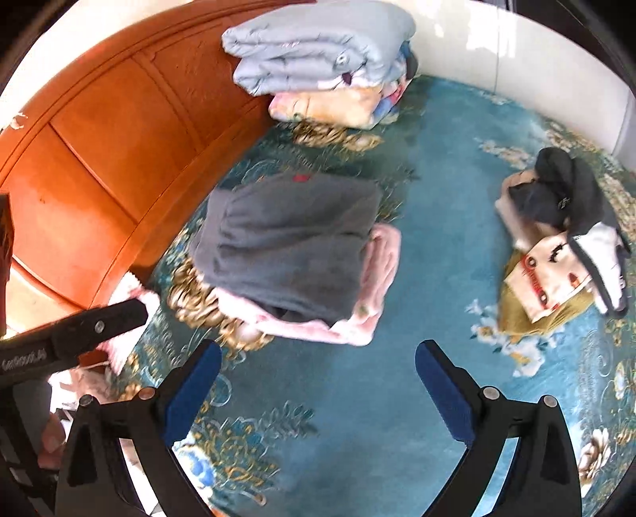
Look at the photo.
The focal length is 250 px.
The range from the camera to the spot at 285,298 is 31.1 cm.
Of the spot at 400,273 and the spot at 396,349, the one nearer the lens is the spot at 396,349.
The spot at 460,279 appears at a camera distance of 39.9 cm.
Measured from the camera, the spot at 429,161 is 56.5 cm away.
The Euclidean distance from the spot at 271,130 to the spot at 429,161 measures 56.4 cm.
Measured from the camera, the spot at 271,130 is 78.2 cm away.
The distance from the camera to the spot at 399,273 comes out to 43.3 cm.
